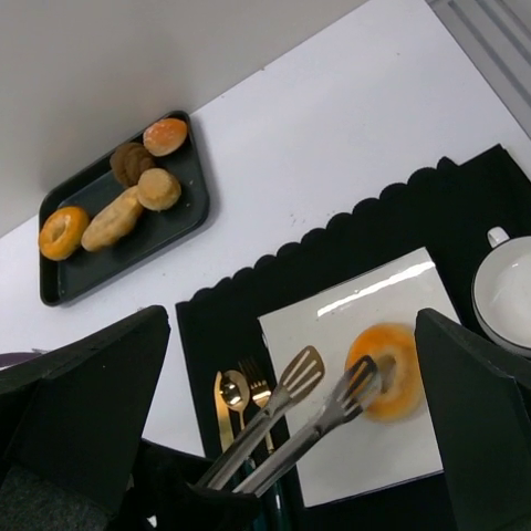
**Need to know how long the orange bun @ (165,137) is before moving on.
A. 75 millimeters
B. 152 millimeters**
A

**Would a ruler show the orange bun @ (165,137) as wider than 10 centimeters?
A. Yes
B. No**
B

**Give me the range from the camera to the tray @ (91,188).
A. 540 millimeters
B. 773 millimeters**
B

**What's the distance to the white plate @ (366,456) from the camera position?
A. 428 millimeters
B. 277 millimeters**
A

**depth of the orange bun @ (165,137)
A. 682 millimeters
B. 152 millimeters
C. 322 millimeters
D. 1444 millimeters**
A

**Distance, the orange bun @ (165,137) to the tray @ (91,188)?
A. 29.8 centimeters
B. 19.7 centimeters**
B

